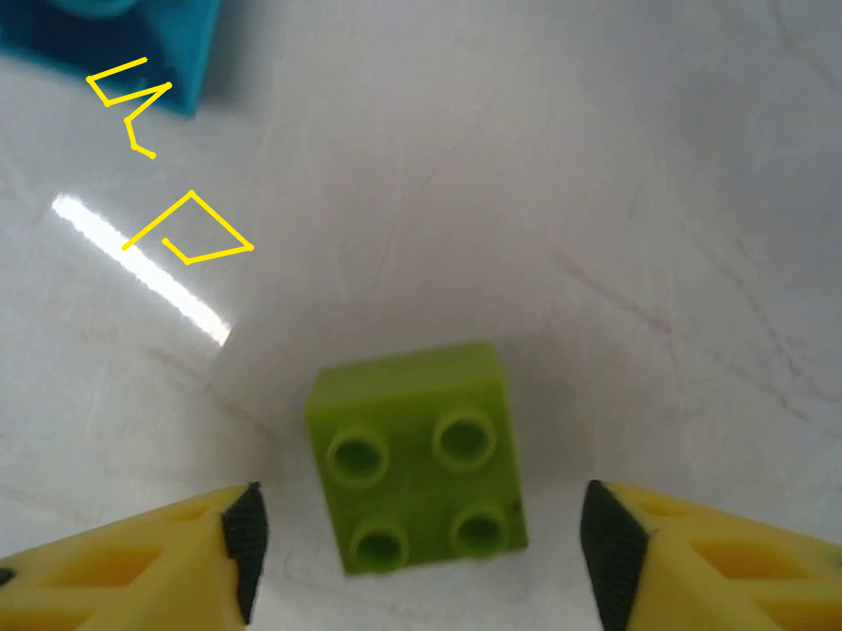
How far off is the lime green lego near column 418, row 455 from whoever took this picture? Approximately 3.2 in.
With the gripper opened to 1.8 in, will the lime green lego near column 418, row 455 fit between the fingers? Yes.
